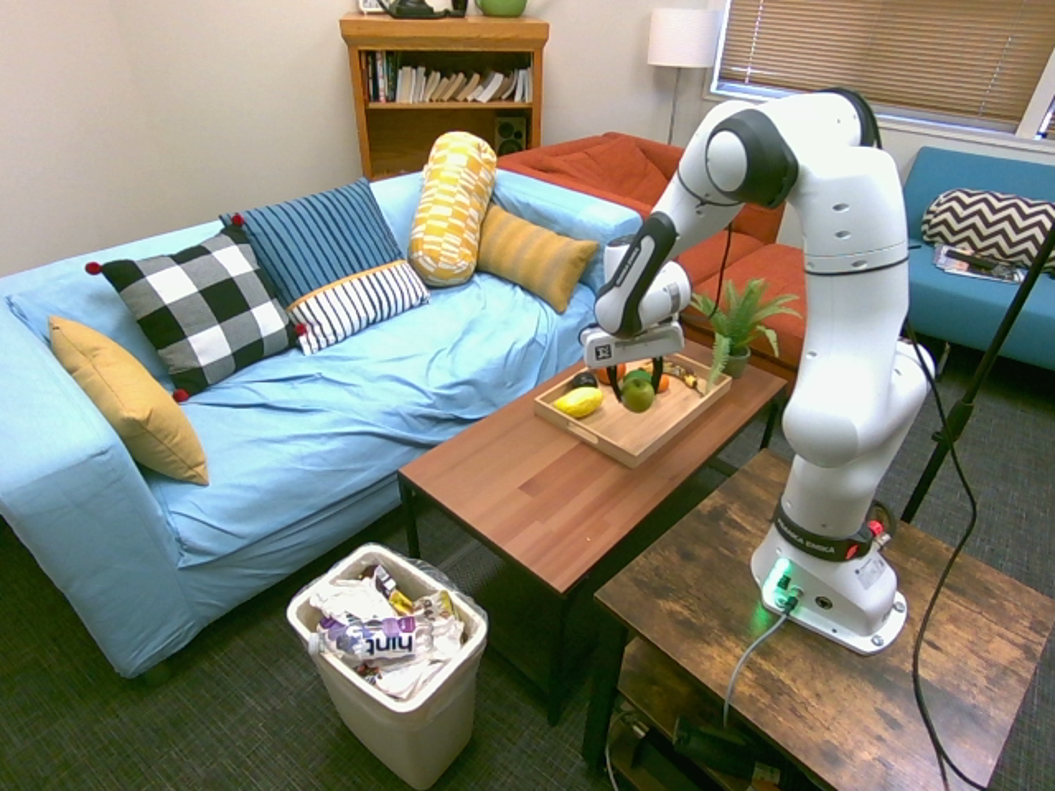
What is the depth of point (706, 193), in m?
0.906
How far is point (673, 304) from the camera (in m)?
1.118
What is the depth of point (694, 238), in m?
0.958
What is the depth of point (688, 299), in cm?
113.6
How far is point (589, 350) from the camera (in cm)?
127.9
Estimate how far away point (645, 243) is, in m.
0.989
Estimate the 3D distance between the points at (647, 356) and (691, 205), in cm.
41.8
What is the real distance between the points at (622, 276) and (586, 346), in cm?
25.1
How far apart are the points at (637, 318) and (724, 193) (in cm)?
25.1
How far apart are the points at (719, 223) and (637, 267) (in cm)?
13.9
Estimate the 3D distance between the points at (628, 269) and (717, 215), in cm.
16.1
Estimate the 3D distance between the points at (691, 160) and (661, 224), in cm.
9.6
